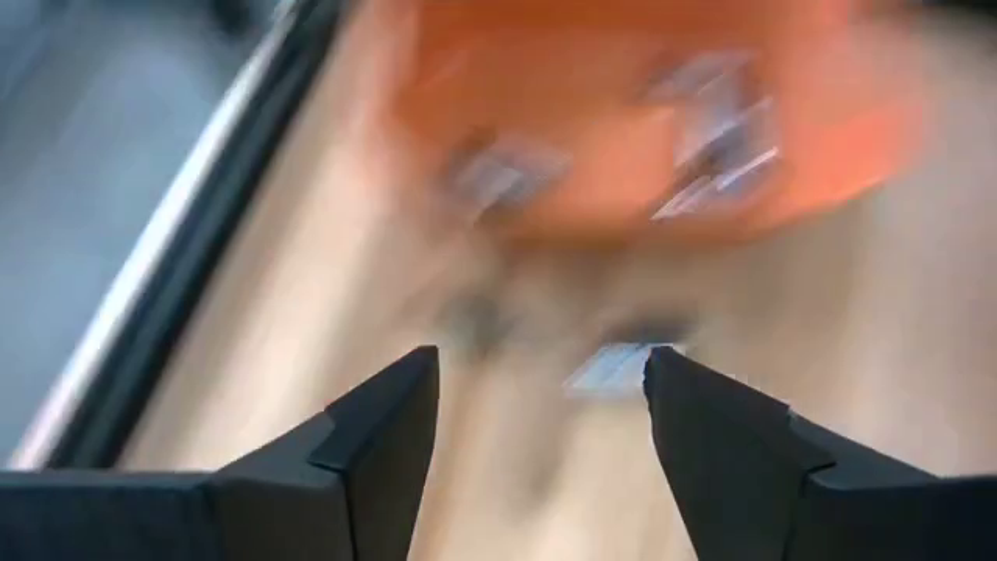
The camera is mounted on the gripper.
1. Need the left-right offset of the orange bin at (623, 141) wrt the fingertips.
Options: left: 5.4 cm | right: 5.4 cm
right: 5.4 cm
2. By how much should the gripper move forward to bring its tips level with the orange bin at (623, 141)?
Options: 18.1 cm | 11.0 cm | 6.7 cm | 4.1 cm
18.1 cm
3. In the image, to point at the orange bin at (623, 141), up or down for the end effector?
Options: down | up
up
